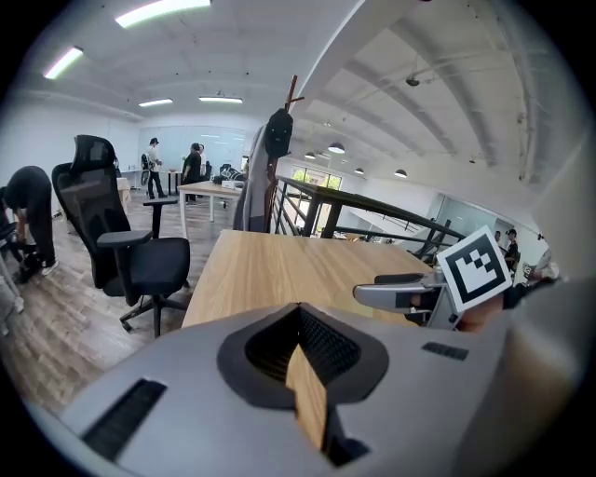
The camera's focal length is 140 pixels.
<question>In this picture, how far from the camera is the spot at pixel column 191, row 238? Use inches. Return JSON.</question>
<answer>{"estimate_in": 67.5}</answer>
<question>What's the depth to the coat rack? Use inches. Return JSON.</question>
<answer>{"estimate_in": 35.2}</answer>
<question>Estimate depth: the spot at pixel column 319, row 286. Use inches. Return JSON.</question>
<answer>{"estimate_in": 15.3}</answer>
